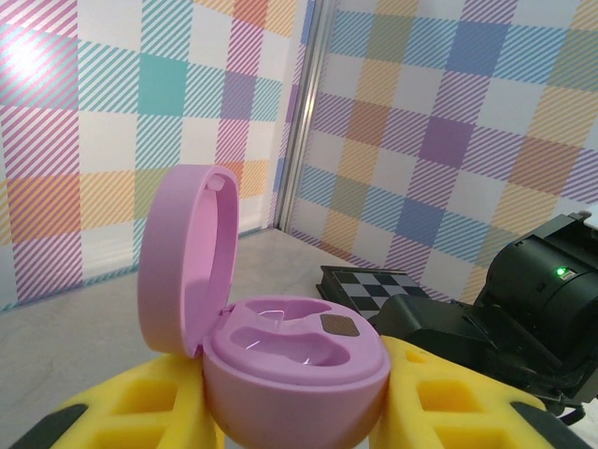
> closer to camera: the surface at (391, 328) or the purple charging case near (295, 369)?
purple charging case near (295, 369)
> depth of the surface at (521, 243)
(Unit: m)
0.237
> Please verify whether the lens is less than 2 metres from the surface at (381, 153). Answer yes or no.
Yes
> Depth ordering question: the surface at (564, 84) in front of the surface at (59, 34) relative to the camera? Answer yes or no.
No
